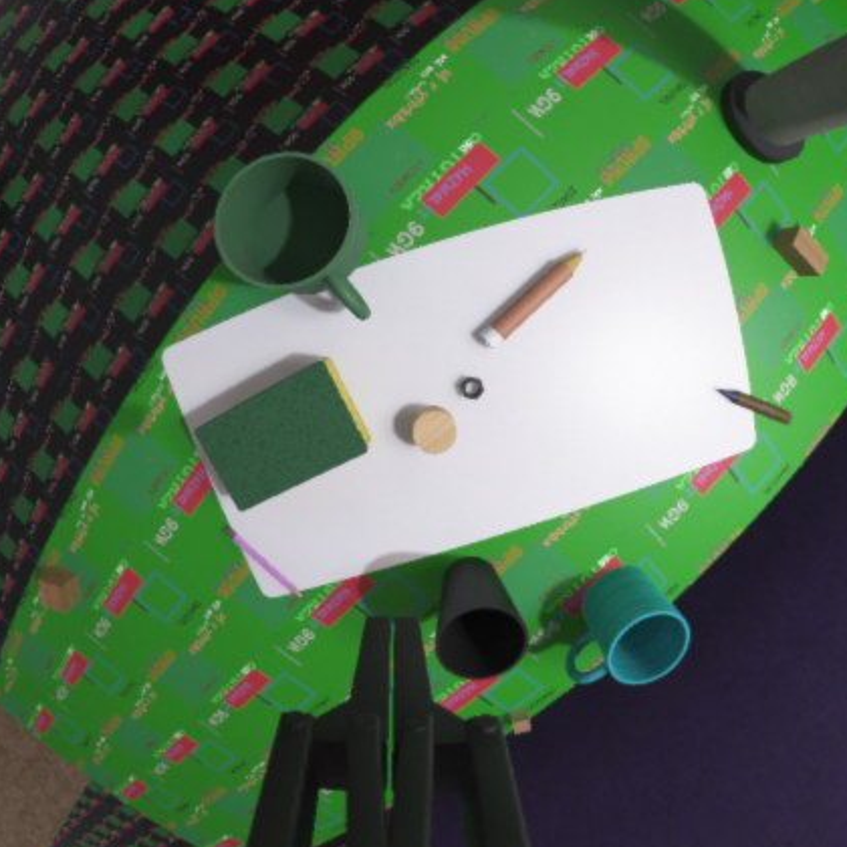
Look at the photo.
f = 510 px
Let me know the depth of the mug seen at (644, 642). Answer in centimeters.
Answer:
approx. 41.6 centimetres
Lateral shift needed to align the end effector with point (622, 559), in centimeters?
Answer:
right: 20.6 centimetres
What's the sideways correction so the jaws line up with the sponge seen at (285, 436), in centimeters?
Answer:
left: 8.1 centimetres
